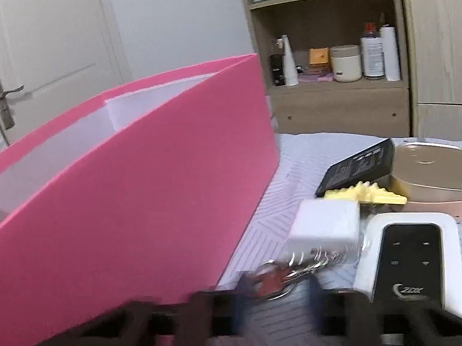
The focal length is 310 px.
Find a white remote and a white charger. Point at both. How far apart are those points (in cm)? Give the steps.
White remote: at (410, 258), depth ≈ 15.5 cm
White charger: at (325, 229), depth ≈ 16.8 cm
Difference in the image plane ≈ 4.8 cm
Depth difference = 16.8 - 15.5 = 1.3 cm
Distance = sqrt(difference in the image plane^2 + depth difference^2) = sqrt(4.8^2 + 1.3^2) = 5.0 cm
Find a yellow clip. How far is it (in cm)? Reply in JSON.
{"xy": [364, 194], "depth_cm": 20.1}
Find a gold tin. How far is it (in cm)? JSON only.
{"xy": [439, 176], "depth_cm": 19.5}
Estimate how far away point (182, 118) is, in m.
0.14
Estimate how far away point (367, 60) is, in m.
0.90
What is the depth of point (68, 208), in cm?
8.4
